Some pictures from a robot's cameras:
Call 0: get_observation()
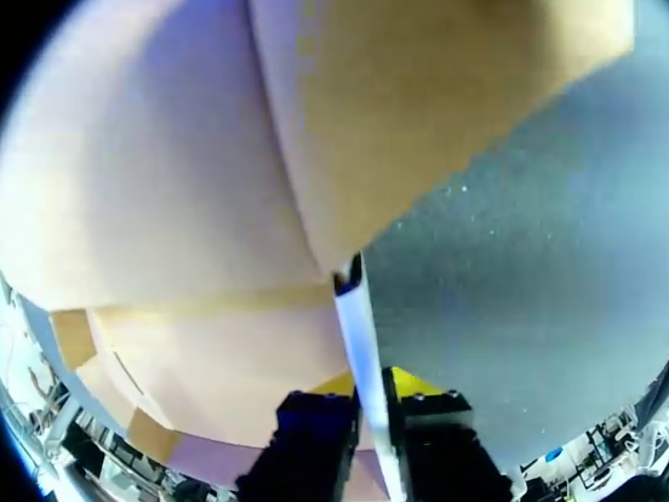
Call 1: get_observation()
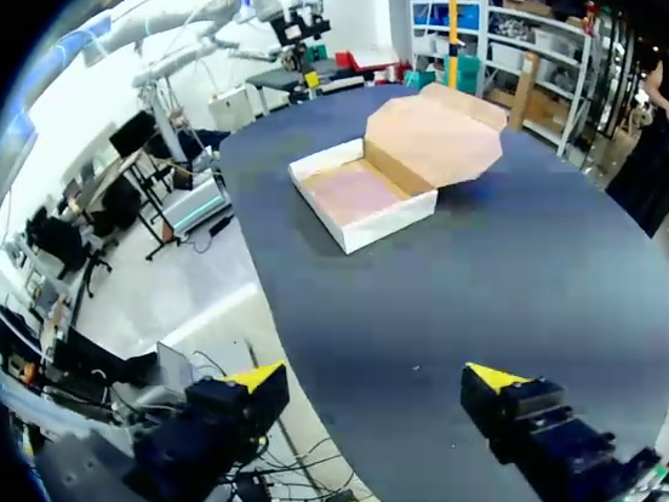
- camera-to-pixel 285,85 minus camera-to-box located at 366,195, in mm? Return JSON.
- {"value_mm": 788}
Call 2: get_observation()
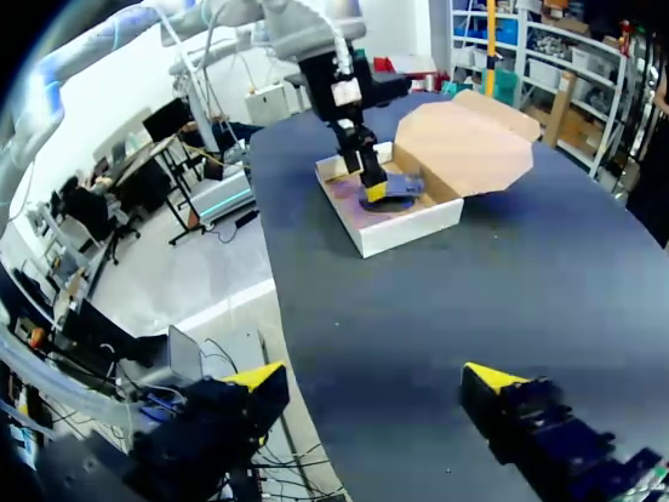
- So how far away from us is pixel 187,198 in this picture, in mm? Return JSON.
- {"value_mm": 1608}
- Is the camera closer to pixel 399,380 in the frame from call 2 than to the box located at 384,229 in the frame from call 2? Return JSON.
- {"value": true}
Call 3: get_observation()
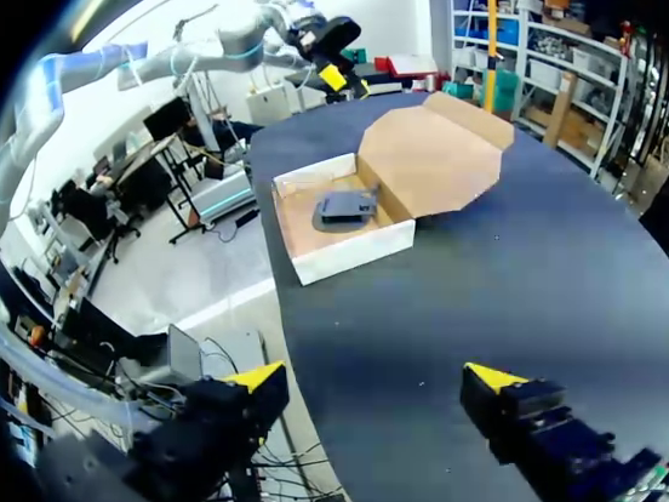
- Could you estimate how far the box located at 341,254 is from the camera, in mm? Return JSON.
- {"value_mm": 278}
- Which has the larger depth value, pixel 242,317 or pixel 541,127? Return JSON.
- {"value": "pixel 541,127"}
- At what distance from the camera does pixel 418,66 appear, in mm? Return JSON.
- {"value_mm": 1158}
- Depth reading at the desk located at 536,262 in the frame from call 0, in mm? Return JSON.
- {"value_mm": 76}
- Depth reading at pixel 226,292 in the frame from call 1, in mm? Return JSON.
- {"value_mm": 1289}
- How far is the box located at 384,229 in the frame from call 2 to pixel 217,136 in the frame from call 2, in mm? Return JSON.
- {"value_mm": 2034}
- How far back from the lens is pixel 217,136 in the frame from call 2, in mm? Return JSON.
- {"value_mm": 1775}
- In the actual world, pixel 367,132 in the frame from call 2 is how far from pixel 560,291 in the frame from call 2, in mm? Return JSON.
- {"value_mm": 294}
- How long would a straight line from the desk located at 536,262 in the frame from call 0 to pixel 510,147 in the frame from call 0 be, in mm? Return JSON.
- {"value_mm": 46}
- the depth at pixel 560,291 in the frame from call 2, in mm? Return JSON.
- {"value_mm": 212}
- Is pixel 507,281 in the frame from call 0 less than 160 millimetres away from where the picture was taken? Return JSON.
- {"value": true}
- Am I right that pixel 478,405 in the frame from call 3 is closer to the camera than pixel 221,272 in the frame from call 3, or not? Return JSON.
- {"value": true}
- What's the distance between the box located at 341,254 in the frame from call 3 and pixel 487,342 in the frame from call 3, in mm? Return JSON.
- {"value_mm": 180}
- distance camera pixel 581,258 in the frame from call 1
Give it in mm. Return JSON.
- {"value_mm": 241}
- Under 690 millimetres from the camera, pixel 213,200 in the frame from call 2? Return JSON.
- {"value": false}
